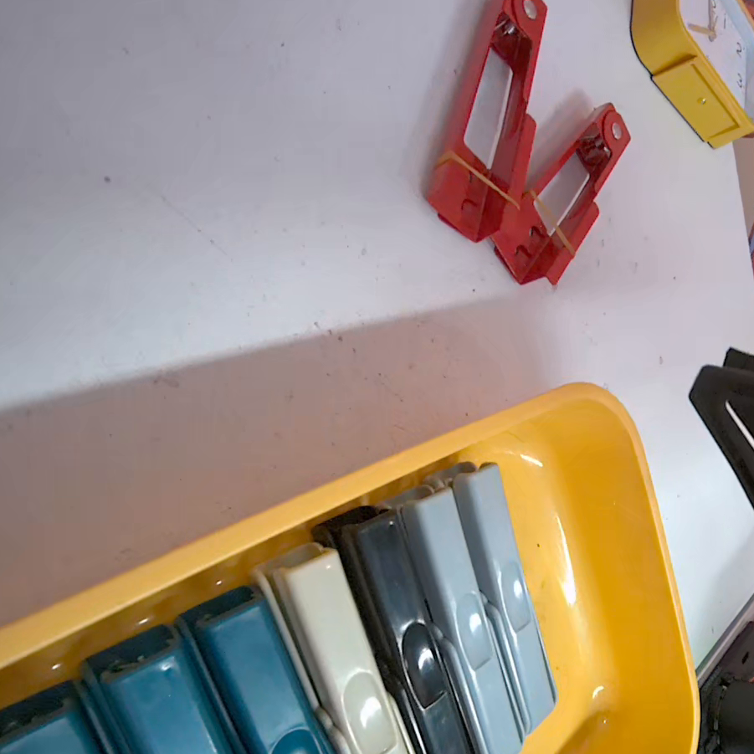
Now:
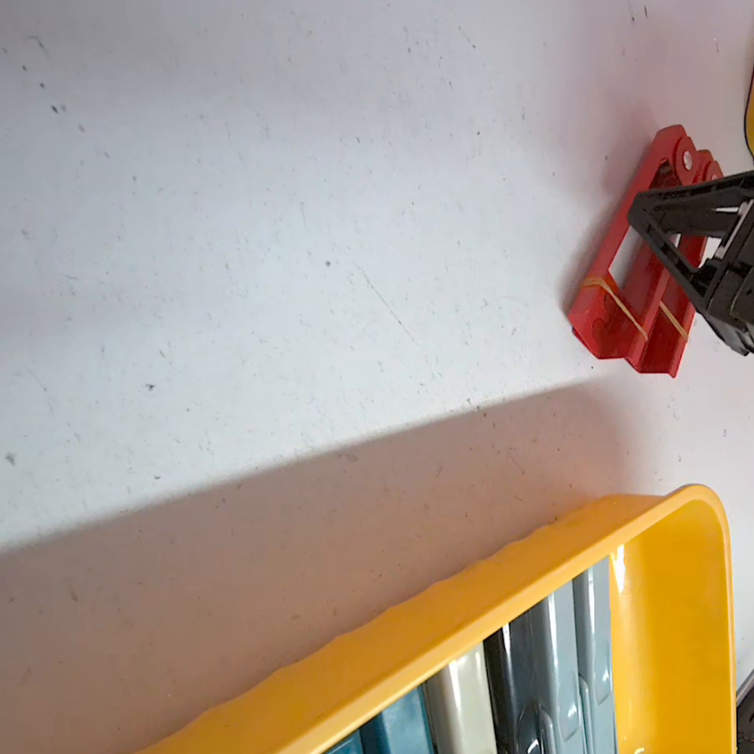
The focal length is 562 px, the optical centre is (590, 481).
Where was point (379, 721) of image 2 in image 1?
[213, 637]
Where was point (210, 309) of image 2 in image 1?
out of view
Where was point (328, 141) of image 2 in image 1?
[86, 52]
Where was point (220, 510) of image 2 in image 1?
[8, 437]
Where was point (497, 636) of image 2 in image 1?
[363, 555]
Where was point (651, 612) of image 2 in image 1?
[585, 542]
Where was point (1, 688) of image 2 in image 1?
out of view
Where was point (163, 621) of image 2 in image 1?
out of view
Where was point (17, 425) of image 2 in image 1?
out of view
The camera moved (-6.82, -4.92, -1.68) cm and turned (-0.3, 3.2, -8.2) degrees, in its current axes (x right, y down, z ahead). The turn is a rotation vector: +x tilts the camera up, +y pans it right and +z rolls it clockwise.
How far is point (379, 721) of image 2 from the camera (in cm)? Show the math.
Same point in image 1: (213, 637)
Lens distortion: small, but non-square pixels can throw off triangulation
Depth by eye ≈ 19.9 cm
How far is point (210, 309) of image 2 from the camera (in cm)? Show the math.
Same point in image 1: out of view, so can't triangulate
Depth by eye ≈ 17.3 cm
